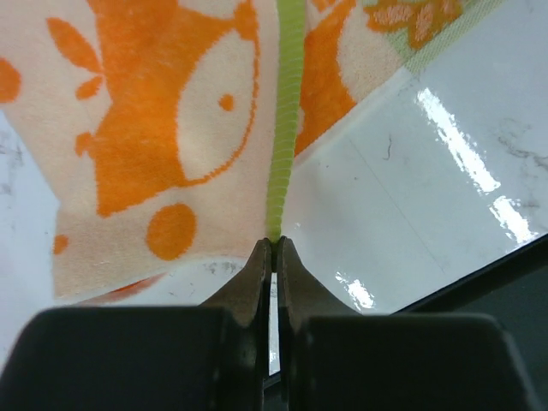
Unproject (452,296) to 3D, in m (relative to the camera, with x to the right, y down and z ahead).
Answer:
(0.094, 0.049, 0.181)

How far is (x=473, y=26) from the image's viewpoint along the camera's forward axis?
15.5 cm

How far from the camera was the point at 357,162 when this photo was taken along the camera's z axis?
0.18m

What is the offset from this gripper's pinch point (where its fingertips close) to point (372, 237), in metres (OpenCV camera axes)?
(0.053, -0.002, 0.037)

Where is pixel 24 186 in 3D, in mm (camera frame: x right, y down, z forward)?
(-179, -14, 234)

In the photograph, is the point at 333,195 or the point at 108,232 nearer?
the point at 333,195

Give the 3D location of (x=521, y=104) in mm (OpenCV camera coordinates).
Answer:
(115, -49, 157)

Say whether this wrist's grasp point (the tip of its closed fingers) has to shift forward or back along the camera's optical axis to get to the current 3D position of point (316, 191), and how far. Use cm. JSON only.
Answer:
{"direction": "forward", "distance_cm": 3.8}

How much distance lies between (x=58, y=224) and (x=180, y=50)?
0.15 meters

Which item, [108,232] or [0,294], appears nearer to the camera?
[108,232]

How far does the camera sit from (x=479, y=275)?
6.96 inches

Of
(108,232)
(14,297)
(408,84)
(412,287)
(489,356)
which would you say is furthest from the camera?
(14,297)

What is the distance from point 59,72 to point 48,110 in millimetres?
26

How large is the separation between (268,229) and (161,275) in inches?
3.23

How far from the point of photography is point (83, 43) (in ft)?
0.64

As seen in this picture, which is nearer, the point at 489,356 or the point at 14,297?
the point at 489,356

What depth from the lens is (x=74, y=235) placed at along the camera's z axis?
0.742 feet

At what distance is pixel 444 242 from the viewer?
17.8cm

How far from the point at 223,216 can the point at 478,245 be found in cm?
14.0

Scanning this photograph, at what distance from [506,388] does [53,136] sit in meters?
0.26

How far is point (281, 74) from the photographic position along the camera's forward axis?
17.5 centimetres

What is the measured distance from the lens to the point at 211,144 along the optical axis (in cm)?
19.2

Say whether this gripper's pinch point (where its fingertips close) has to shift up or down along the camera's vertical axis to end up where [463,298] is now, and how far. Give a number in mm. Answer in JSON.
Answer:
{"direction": "down", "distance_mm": 31}

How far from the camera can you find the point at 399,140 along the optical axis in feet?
0.57

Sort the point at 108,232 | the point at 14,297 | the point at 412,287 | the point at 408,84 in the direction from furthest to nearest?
the point at 14,297
the point at 108,232
the point at 412,287
the point at 408,84

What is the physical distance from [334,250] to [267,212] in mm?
44

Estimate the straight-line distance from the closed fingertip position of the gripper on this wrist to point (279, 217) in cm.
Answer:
4.7
